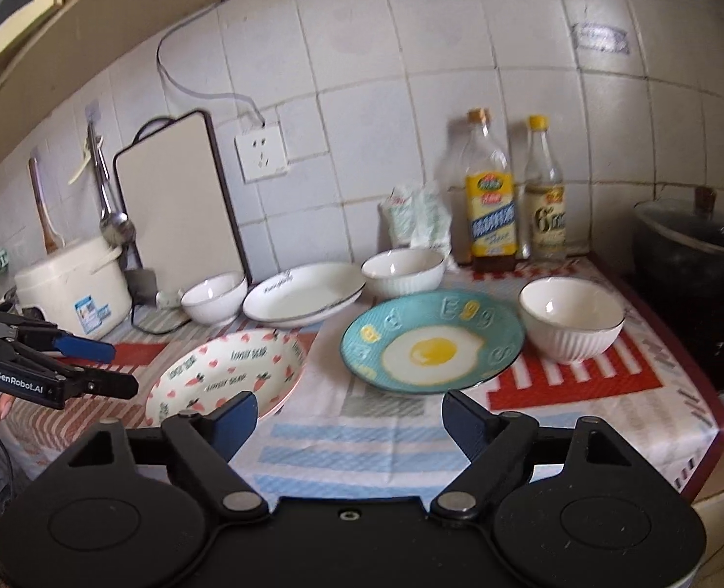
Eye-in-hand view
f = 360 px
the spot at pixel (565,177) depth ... 53.7 cm
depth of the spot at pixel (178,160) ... 60.3 cm
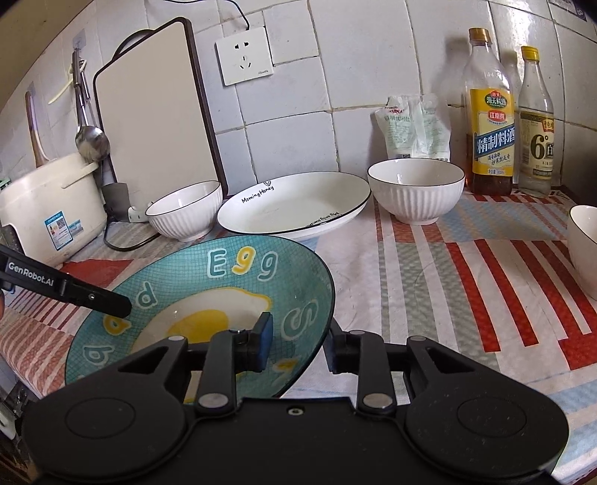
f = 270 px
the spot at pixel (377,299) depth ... 21.4 cm
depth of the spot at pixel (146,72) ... 37.5 cm
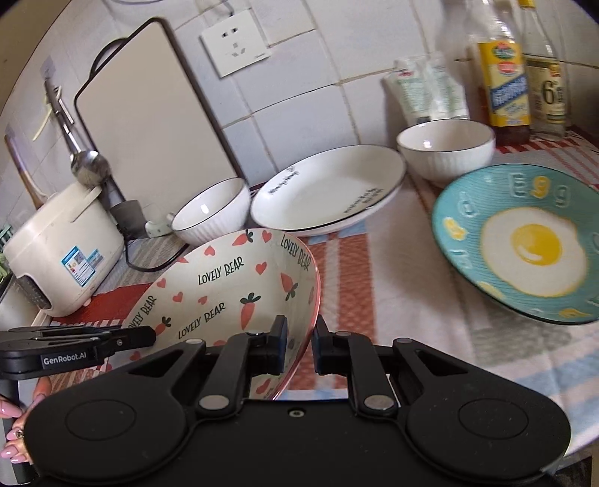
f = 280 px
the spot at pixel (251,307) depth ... 20.2 cm
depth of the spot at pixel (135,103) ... 37.0 cm
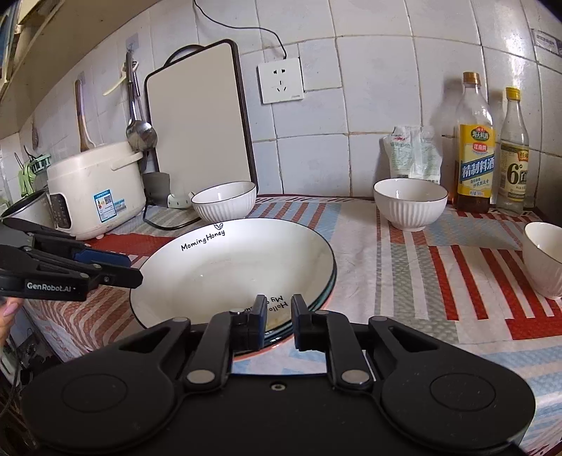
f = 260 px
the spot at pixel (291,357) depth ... 20.0 cm
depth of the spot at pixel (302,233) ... 29.1 cm
